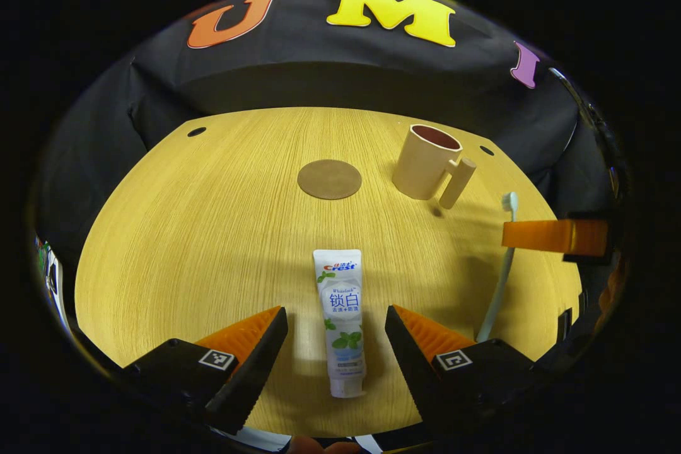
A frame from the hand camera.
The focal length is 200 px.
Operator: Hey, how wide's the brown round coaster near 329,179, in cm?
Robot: 8.4 cm.
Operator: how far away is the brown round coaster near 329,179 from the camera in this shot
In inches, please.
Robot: 9.7 in.
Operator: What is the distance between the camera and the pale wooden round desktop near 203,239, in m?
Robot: 0.176 m.
